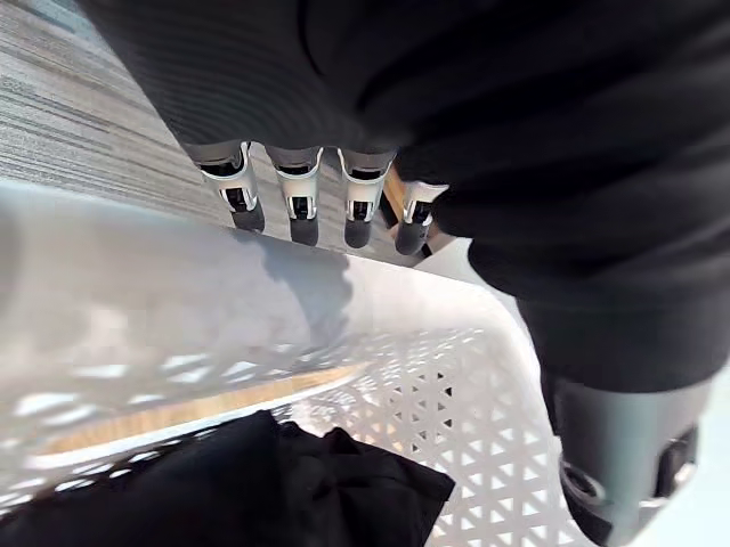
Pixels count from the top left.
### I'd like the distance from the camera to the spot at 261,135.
3.3 inches

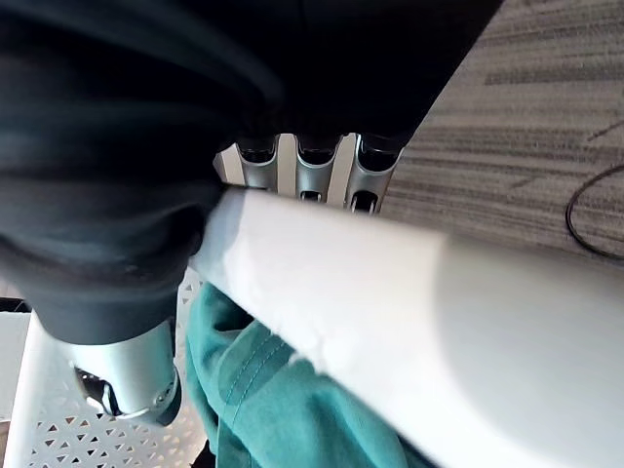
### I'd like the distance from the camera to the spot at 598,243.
17.1 inches

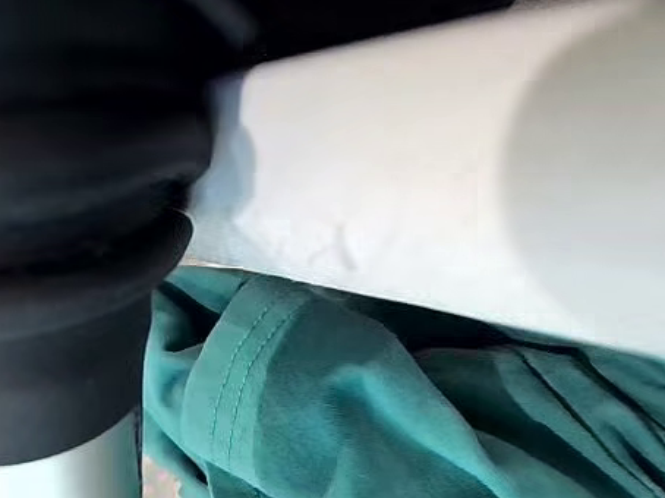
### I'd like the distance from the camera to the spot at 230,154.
2.4 inches

